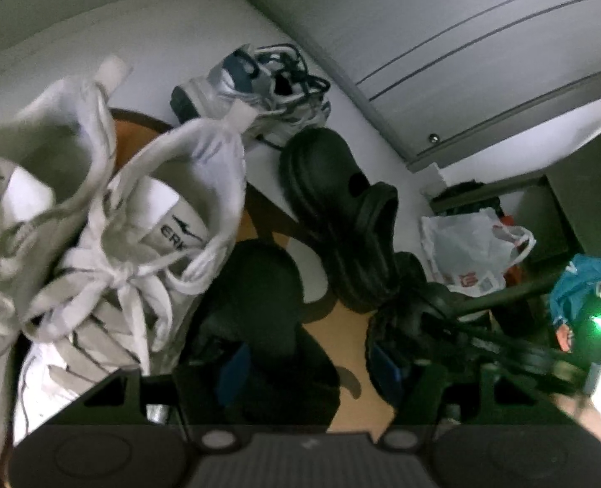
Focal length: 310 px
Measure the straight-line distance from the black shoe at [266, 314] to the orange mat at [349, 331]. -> 18.3 centimetres
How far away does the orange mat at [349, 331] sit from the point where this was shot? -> 38.7 centimetres
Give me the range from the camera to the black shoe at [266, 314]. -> 23.9 centimetres
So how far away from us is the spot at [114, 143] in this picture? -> 15.1 centimetres
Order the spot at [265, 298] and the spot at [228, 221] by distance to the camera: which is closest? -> The spot at [228, 221]
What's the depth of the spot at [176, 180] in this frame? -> 21.3 centimetres
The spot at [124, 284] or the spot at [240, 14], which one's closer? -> The spot at [124, 284]
